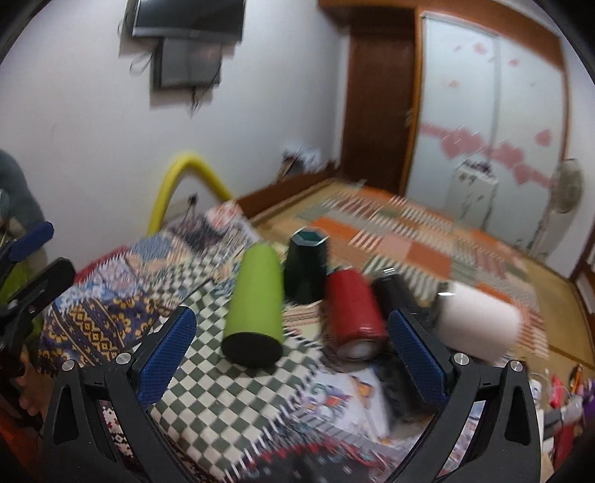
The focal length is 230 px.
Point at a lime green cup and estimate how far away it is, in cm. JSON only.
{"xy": [255, 308], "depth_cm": 22.3}
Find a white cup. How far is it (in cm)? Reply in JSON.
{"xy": [480, 321], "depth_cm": 19.2}
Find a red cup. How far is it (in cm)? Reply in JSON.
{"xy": [353, 316], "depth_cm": 22.9}
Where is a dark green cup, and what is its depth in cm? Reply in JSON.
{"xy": [307, 269], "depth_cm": 30.1}
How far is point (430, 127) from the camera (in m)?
1.51
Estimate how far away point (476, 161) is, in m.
1.36
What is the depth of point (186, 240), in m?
0.58
